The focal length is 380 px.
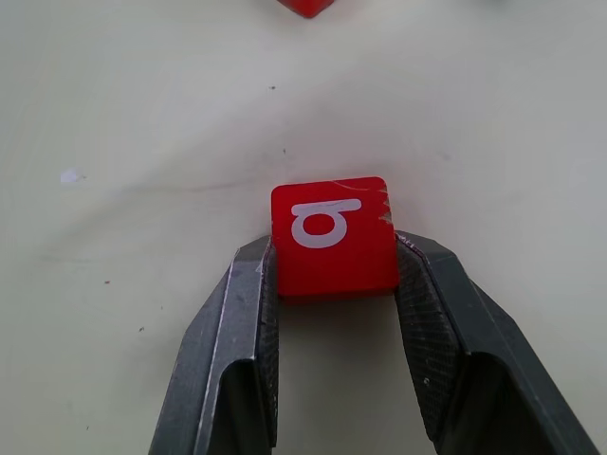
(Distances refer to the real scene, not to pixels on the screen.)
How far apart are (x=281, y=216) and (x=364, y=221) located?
22 millimetres

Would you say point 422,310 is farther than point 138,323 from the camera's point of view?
No

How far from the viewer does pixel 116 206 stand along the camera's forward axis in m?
0.114

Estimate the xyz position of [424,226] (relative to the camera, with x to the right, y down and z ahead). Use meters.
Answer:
(0.037, 0.000, 0.111)

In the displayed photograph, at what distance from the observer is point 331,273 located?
90mm

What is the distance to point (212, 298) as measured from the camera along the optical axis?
7.1 cm

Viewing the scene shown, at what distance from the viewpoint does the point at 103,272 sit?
0.107 metres

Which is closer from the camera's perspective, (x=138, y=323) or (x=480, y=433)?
(x=480, y=433)

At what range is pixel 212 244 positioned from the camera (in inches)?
4.36

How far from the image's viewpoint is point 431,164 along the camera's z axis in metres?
0.115

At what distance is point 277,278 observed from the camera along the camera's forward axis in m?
0.090

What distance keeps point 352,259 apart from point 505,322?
37mm

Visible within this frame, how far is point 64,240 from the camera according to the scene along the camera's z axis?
0.111 m

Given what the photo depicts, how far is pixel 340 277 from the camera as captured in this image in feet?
0.293

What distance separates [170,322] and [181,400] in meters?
0.049

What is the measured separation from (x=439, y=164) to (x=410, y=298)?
0.173 ft

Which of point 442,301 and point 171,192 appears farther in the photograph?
point 171,192

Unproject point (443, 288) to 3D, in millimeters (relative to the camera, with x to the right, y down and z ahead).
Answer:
(26, 11, 68)

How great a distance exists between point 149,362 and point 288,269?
4.5cm

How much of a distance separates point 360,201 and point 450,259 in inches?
1.22

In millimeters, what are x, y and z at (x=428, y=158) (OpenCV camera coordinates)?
(40, -21, 116)
